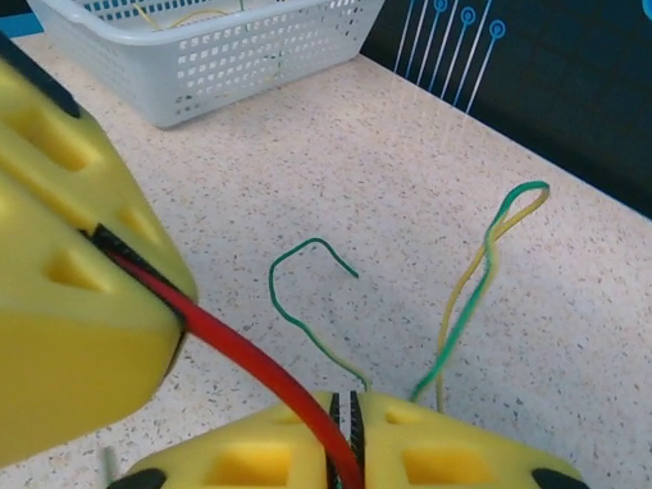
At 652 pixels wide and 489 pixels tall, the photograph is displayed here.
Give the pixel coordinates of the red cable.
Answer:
(246, 360)

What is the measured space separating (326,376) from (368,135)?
265mm

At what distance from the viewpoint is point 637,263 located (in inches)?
15.65

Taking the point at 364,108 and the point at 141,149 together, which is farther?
the point at 364,108

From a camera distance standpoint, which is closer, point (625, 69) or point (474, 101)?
point (625, 69)

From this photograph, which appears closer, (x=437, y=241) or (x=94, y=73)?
(x=437, y=241)

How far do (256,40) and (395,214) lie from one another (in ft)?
0.64

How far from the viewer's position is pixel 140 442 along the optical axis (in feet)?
0.85

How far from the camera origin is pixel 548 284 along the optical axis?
37.0cm

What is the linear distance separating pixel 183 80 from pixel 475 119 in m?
0.32

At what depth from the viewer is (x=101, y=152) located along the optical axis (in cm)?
7.1

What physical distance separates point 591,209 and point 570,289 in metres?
0.11

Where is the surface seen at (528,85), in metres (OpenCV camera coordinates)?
(0.204, -0.161, 0.495)

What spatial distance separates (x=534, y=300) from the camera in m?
0.36

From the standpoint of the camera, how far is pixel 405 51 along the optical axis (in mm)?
587

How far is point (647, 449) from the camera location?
0.29 m

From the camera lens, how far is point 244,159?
0.43 meters

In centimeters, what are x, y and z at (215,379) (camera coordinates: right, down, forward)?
(-6.2, 7.7, 28.8)
